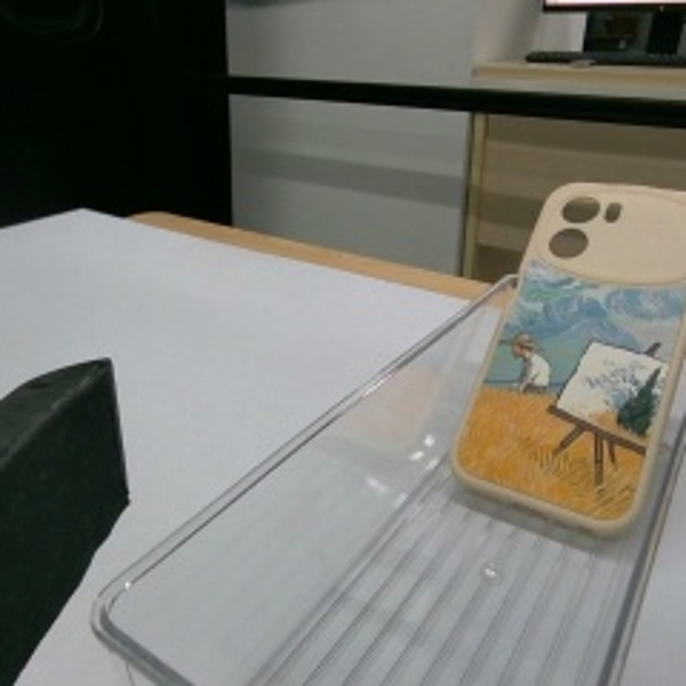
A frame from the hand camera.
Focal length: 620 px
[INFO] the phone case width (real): 7.5 cm.
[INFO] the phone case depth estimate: 26.9 cm.
